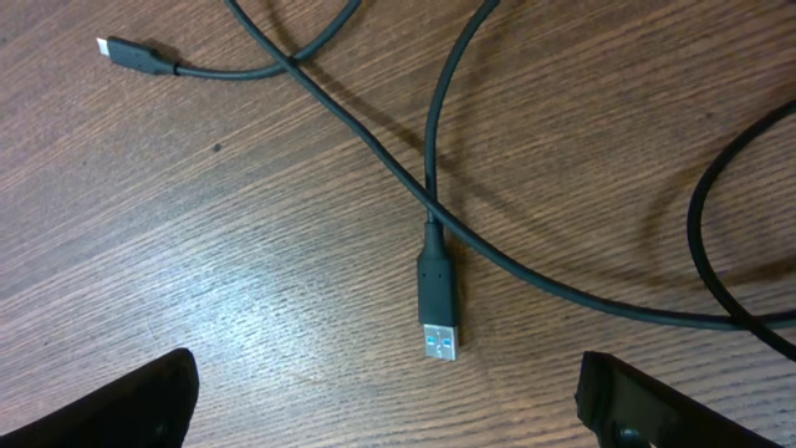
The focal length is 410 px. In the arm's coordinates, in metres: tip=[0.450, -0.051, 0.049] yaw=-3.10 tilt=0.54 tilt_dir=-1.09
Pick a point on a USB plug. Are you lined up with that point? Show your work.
USB plug: pixel (438, 291)
Where the gripper would land: (429, 327)
Offset right in the picture ≈ 0.004 m
Offset up in the picture ≈ 0.013 m
Picture right, in the arm's axes = (cos(yaw), sin(yaw)) = (cos(-3.10), sin(-3.10)) = (-0.999, -0.042)
Picture up, in the arm's axes = (-sin(yaw), cos(yaw)) = (0.042, -0.999)
Move = offset right × picture right + offset up × picture up = 0.004 × (-0.999, -0.042) + 0.013 × (0.042, -0.999) = (-0.003, -0.013) m
New position = tip + move = (0.450, -0.051) + (-0.003, -0.013) = (0.447, -0.064) m
Length of the move = √((-0.003)² + (-0.013)²) = 0.013 m
Lined up (within 0.02 m)? 0.013 < 0.02, so yes
